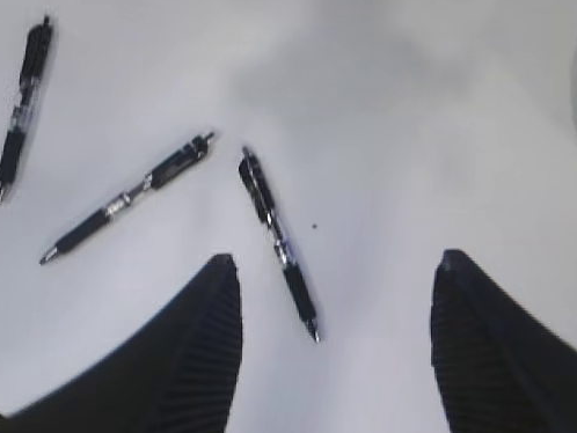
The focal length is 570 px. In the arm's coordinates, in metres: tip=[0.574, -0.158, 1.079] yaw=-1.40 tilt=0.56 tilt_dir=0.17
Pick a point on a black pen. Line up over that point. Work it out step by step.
Black pen: pixel (39, 37)
Spot straight below the gripper: (327, 239)
Error right in the picture ~ -0.212 m
Error up in the picture ~ 0.150 m
Picture right, in the arm's axes = (cos(yaw), sin(yaw)) = (cos(-1.40), sin(-1.40)) = (0.170, -0.985)
Picture up, in the arm's axes = (-sin(yaw), cos(yaw)) = (0.985, 0.170)
Move = error right * picture right + error up * picture up = -0.212 * (0.170, -0.985) + 0.150 * (0.985, 0.170) = (0.112, 0.234) m
Goal = tip + move = (0.574, -0.158) + (0.112, 0.234) = (0.686, 0.076) m
Length of the move = sqrt(0.112**2 + 0.234**2) = 0.259 m
Lined up before the move (within 0.02 m)? 0.259 >= 0.02, so no
